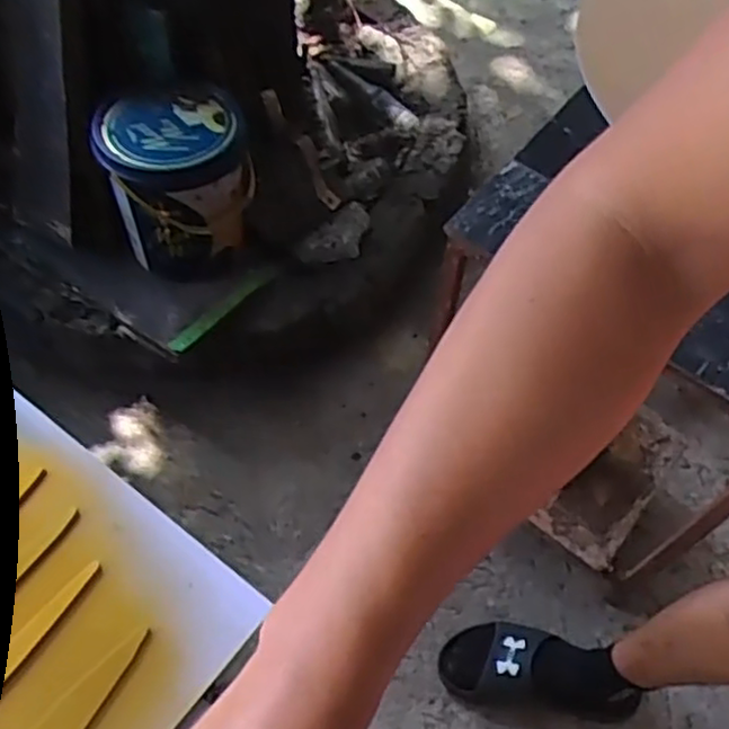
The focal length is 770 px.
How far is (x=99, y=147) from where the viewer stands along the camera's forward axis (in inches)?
44.86

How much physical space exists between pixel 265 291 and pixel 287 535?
0.411 meters

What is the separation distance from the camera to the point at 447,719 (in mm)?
1109

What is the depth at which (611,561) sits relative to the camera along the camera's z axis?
1118 mm

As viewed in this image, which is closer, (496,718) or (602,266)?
(602,266)

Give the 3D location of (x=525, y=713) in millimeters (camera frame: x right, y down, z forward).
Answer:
(234, 508, 1117)

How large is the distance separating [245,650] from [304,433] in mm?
928

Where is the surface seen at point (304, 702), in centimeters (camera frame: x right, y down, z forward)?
(-2.3, 12.8, 29.1)

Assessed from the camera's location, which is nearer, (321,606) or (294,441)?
(321,606)

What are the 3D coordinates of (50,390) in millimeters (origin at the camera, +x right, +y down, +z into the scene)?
(-543, 45, 1329)

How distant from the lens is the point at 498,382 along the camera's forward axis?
30.3cm

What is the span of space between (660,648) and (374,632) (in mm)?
710

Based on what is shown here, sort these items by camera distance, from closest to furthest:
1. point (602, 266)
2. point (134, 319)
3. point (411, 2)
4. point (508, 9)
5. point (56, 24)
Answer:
point (602, 266)
point (56, 24)
point (134, 319)
point (411, 2)
point (508, 9)

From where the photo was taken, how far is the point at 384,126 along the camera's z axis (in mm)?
1529

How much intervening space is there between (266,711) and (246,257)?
43.44 inches

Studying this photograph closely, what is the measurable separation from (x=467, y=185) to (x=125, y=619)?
1333 millimetres

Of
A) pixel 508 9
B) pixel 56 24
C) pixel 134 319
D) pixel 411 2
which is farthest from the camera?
pixel 508 9

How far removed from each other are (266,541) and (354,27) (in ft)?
3.640

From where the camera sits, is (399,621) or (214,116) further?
(214,116)

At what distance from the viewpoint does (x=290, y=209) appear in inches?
52.71

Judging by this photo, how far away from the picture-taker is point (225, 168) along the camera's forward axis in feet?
3.808

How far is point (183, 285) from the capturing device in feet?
4.249

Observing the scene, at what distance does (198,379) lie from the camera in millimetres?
1348
